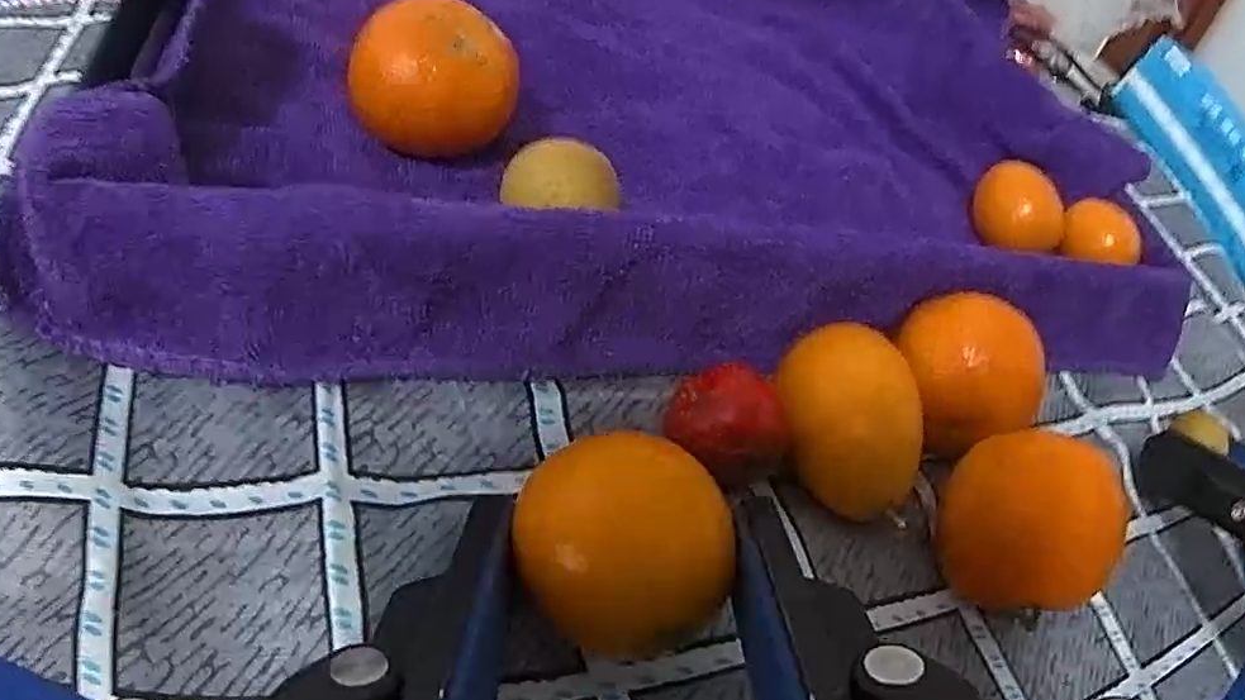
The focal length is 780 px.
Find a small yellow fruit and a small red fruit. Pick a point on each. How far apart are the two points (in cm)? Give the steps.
Small yellow fruit: at (554, 171), depth ≈ 15.9 cm
Small red fruit: at (722, 412), depth ≈ 14.2 cm
Offset in the image plane ≈ 5.8 cm
Depth offset = 15.9 − 14.2 = 1.7 cm
Distance = √(offset in the image plane² + depth offset²) = √(5.8² + 1.7²) = 6.0 cm
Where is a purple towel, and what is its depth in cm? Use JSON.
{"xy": [799, 108], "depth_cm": 26.0}
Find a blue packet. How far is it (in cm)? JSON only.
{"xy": [1179, 108], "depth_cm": 35.8}
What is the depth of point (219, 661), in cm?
9.7
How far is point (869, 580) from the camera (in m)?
0.145
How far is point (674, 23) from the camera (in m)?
0.275
